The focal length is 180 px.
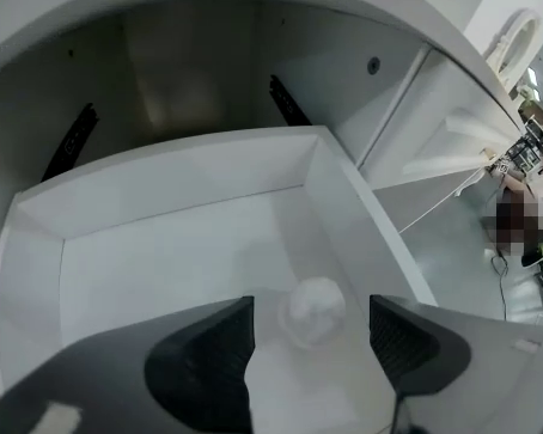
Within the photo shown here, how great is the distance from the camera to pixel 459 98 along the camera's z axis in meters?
0.080

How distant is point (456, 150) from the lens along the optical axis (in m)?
0.158

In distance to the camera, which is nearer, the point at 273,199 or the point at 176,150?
the point at 176,150

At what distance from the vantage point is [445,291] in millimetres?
811

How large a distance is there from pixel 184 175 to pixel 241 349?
0.143 metres

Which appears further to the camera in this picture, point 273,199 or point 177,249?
point 273,199

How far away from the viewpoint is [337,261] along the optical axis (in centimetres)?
16.9

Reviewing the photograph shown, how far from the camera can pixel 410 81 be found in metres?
0.078

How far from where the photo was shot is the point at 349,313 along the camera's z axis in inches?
5.73

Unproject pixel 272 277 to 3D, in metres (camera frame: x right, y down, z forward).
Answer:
(-0.001, 0.055, 0.160)

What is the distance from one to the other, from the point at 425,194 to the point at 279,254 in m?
0.747

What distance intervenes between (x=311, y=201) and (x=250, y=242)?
81 millimetres

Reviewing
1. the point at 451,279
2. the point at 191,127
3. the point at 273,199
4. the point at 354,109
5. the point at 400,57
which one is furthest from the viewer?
the point at 451,279

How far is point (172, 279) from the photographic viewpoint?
6.15 inches

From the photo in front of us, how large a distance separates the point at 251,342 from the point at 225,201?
143mm

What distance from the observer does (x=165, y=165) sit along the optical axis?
14.4 centimetres

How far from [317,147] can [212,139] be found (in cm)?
9.6

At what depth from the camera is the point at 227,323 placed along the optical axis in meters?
0.070

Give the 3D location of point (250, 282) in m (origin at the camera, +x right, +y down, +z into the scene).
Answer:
(-0.020, 0.058, 0.158)

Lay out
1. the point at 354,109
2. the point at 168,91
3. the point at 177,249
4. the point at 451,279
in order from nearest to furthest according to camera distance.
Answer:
the point at 354,109 → the point at 177,249 → the point at 168,91 → the point at 451,279

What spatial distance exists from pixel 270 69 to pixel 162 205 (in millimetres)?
302

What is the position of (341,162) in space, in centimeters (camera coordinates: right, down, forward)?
(5.9, -4.8, 14.4)

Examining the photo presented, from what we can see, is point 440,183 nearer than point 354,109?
No
